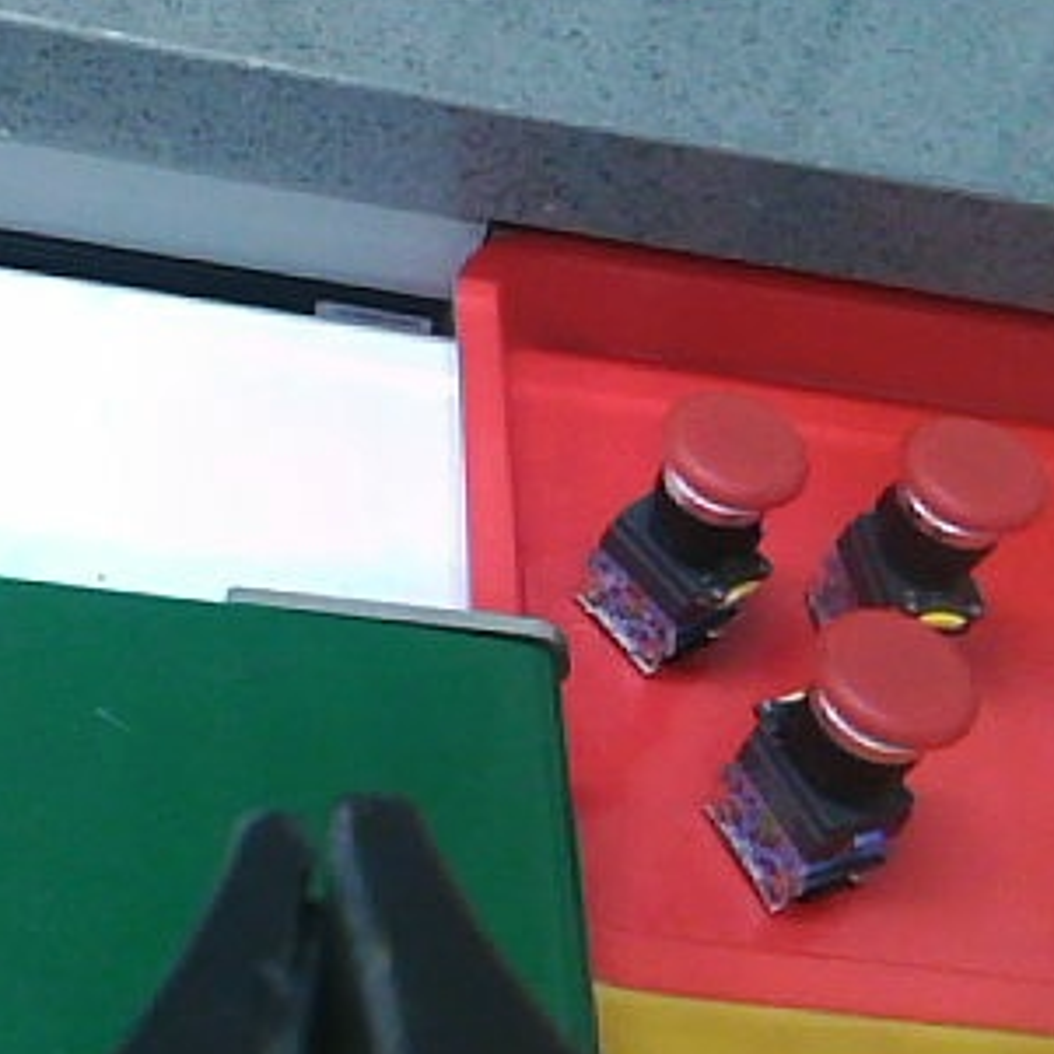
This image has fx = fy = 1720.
Q1. Tell me the width of the red button seen at column 733, row 449 in the real world. (Unit: cm)
A1. 3

Q2. Tell me the distance from the viewpoint to the red button seen at column 733, row 449. (Unit: cm)
A2. 43

